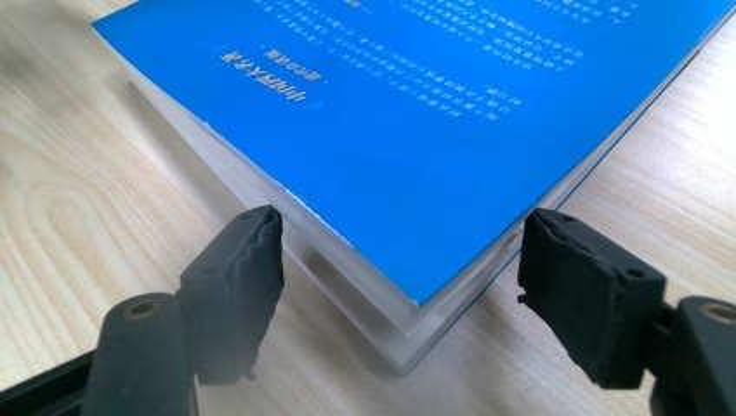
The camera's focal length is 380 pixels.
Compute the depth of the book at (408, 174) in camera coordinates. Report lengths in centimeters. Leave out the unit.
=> 8.5
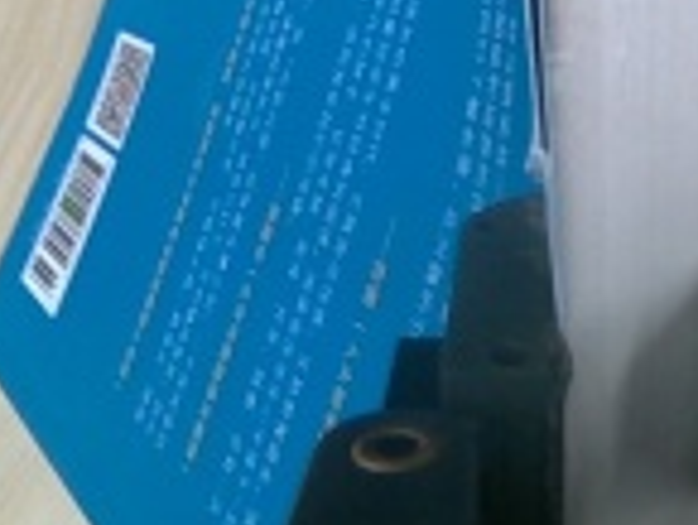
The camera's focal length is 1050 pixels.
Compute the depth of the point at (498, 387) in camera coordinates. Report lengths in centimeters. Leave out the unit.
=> 8.0
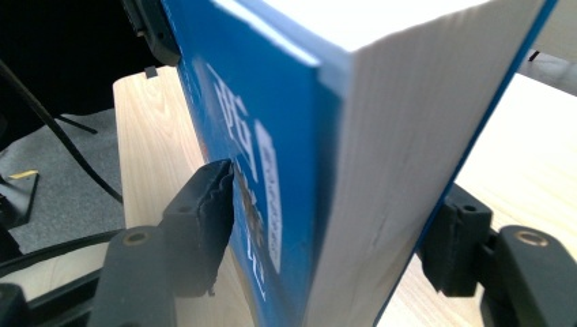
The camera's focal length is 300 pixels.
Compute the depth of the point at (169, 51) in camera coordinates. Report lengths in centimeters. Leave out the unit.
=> 15.4
